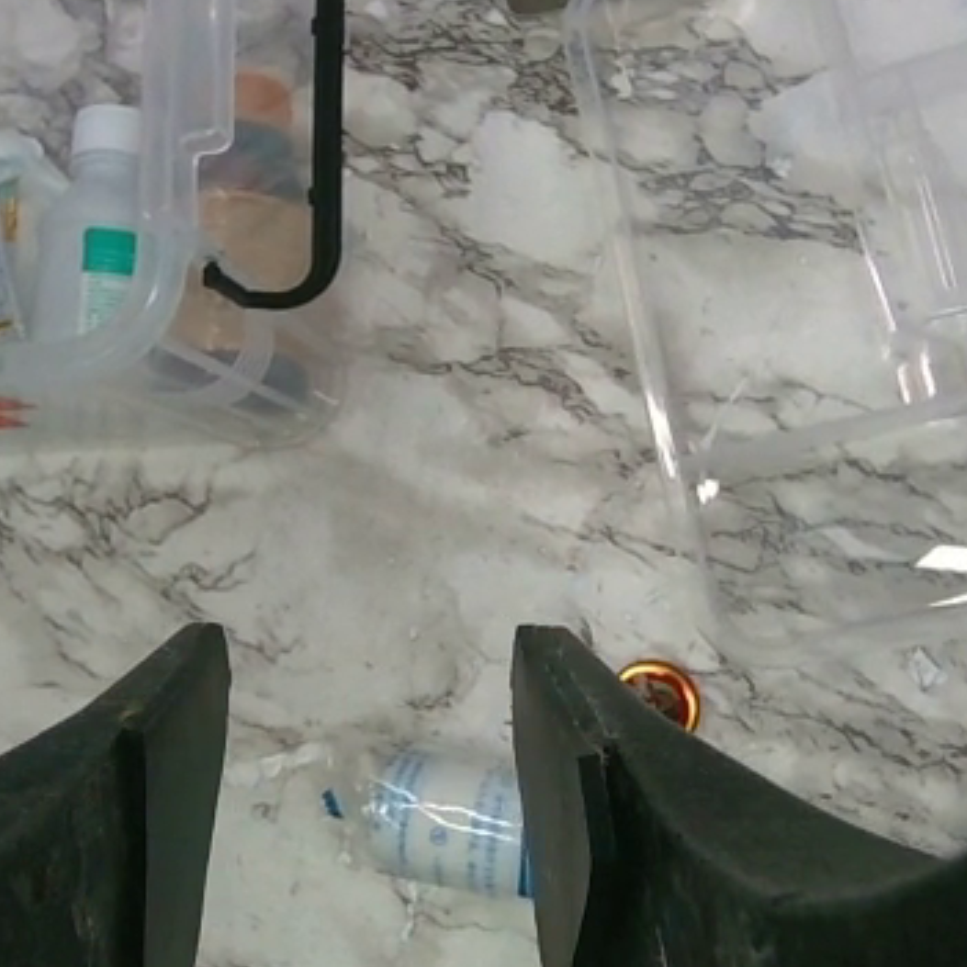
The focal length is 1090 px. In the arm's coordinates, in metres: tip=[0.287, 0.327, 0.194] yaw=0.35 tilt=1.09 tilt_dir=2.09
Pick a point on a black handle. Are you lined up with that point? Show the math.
Black handle: pixel (329, 122)
Going straight down, the gripper lands at: (574, 675)
Offset right in the picture ≈ -0.047 m
Offset up in the picture ≈ 0.143 m
Picture right, in the arm's axes = (cos(yaw), sin(yaw)) = (cos(0.35), sin(0.35)) = (0.939, 0.343)
Picture up, in the arm's axes = (-sin(yaw), cos(yaw)) = (-0.343, 0.939)
Move = offset right × picture right + offset up × picture up = -0.047 × (0.939, 0.343) + 0.143 × (-0.343, 0.939) = (-0.093, 0.118) m
New position = tip + move = (0.287, 0.327) + (-0.093, 0.118) = (0.194, 0.445) m
Length of the move = √((-0.093)² + 0.118²) = 0.150 m
Lined up (within 0.02 m)? 0.150 ≥ 0.02, so no
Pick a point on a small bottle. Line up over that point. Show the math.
Small bottle: pixel (106, 219)
Going straight down, the gripper lands at: (574, 675)
Offset right in the picture ≈ -0.129 m
Offset up in the picture ≈ 0.137 m
Picture right, in the arm's axes = (cos(yaw), sin(yaw)) = (cos(0.35), sin(0.35)) = (0.939, 0.343)
Picture up, in the arm's axes = (-sin(yaw), cos(yaw)) = (-0.343, 0.939)
Move = offset right × picture right + offset up × picture up = -0.129 × (0.939, 0.343) + 0.137 × (-0.343, 0.939) = (-0.168, 0.084) m
New position = tip + move = (0.287, 0.327) + (-0.168, 0.084) = (0.119, 0.411) m
Length of the move = √((-0.168)² + 0.084²) = 0.188 m
Lined up before the move (within 0.02 m)? 0.188 ≥ 0.02, so no
